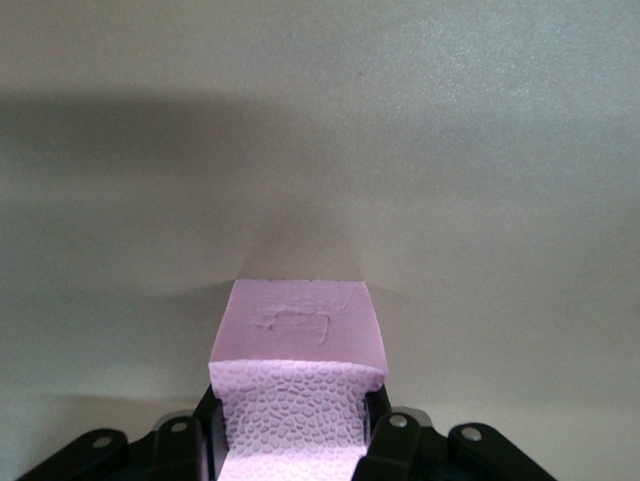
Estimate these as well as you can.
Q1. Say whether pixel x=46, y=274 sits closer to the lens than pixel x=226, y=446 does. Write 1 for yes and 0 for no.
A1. 0

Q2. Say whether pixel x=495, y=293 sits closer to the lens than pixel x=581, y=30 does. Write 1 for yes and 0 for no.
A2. 0

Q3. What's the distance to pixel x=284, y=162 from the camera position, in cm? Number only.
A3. 16.6

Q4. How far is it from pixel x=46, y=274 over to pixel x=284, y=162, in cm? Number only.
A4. 11.9

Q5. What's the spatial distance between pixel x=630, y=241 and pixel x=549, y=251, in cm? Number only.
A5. 3.8

